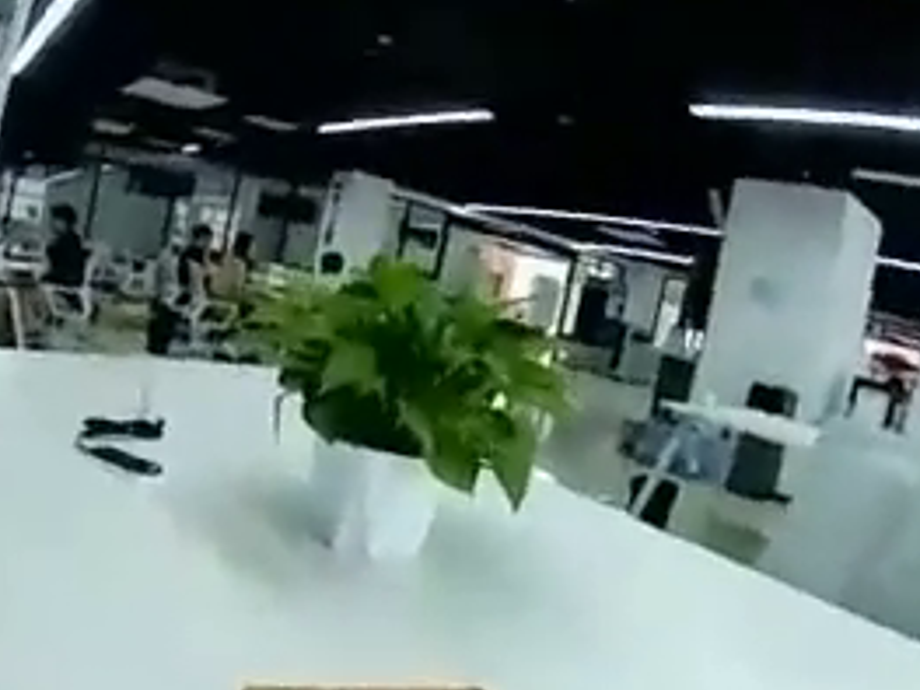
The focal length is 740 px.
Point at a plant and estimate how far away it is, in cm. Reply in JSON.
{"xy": [397, 366], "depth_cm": 74.0}
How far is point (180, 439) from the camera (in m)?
1.13
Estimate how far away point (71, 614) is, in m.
0.54
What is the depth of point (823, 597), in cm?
96.5
